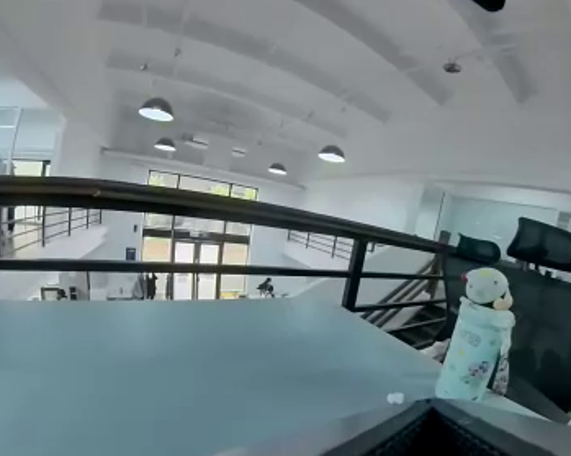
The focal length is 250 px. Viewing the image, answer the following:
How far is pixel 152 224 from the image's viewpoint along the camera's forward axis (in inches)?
230.93

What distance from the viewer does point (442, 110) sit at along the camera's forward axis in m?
3.874

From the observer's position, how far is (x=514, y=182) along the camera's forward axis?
2578 millimetres

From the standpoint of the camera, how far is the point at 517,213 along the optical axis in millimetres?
3194

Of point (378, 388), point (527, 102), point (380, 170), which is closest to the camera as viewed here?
point (378, 388)

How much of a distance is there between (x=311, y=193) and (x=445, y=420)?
7.047 meters

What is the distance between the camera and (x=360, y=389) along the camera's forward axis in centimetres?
30.5

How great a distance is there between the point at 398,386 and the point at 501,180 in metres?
3.969

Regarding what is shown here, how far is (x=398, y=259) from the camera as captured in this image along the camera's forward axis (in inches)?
114.37

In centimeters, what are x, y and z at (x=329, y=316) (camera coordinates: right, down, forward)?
(10.9, 23.3, 61.9)

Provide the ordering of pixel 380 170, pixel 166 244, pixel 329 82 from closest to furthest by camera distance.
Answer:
pixel 329 82
pixel 380 170
pixel 166 244

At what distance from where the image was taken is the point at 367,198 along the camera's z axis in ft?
17.790

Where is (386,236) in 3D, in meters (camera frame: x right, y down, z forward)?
(0.477, 0.028, 1.114)

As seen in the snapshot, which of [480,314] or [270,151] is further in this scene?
[270,151]

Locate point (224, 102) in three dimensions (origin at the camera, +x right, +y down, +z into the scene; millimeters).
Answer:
(-1344, -2618, 5267)

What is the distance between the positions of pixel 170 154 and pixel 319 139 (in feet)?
11.548

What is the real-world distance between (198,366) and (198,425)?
0.401 feet

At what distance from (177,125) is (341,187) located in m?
4.029

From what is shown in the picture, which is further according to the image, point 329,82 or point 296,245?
point 296,245

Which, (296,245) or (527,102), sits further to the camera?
(296,245)

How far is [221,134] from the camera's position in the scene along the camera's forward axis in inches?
233.88

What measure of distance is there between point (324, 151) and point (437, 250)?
12.434ft

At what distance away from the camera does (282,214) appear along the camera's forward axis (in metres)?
0.905
